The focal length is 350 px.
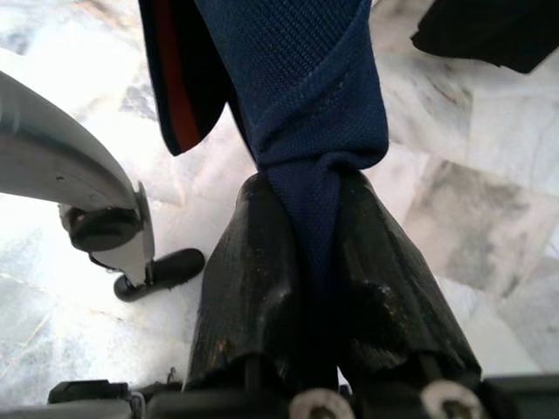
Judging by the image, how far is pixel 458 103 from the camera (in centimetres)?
97.5

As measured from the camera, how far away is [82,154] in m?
0.34

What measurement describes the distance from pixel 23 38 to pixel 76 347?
31.90 inches

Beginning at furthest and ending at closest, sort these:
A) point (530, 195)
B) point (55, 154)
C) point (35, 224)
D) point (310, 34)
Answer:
point (530, 195) > point (35, 224) > point (55, 154) > point (310, 34)

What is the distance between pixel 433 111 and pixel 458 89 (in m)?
0.11

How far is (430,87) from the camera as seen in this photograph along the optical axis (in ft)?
3.23

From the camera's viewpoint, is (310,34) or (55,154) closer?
(310,34)

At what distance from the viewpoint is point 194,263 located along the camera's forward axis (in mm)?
726

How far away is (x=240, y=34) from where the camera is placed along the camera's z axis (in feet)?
0.23

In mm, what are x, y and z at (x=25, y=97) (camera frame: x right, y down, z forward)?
(-212, -89, 291)

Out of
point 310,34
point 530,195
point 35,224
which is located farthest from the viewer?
point 530,195

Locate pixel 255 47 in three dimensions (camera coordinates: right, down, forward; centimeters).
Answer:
(-0.5, -3.1, 7.0)

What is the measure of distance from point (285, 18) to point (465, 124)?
1.04 metres

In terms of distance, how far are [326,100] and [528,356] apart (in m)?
0.96

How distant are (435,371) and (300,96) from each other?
2.33 inches

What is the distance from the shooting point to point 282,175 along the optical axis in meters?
0.07

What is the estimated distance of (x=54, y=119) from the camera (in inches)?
12.46

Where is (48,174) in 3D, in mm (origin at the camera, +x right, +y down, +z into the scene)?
(-211, -27, 318)

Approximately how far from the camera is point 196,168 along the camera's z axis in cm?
83.9

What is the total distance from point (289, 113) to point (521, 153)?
3.565ft

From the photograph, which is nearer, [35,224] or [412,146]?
[35,224]

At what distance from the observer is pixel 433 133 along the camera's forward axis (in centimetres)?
93.8

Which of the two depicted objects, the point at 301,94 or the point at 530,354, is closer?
the point at 301,94
